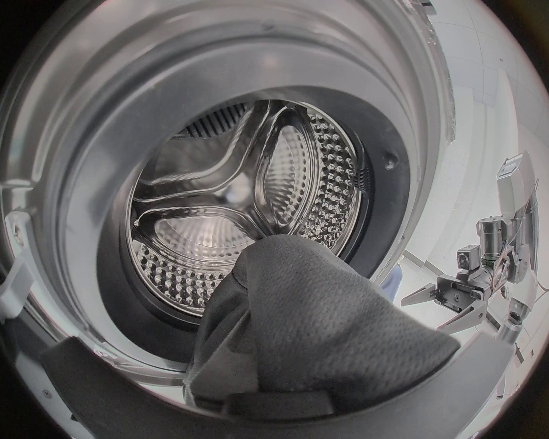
[request] Let me know the depth of the drum at pixel (229, 216).
[reply] 35 cm.
[request] Distance from camera: which is greater, the surface at (361, 249) or the surface at (203, 167)?
[reply] The surface at (203, 167).
[request] How far is the surface at (183, 187) from me, looking through this camera?
[reply] 28 cm.
[request] Estimate the camera's range to the surface at (200, 189).
[reply] 29 cm.
[request] Depth estimate for the surface at (229, 139), please.
[reply] 28 cm.
[request] How far does the surface at (155, 327) lie from the point of view of this shot?
[reply] 10 cm.
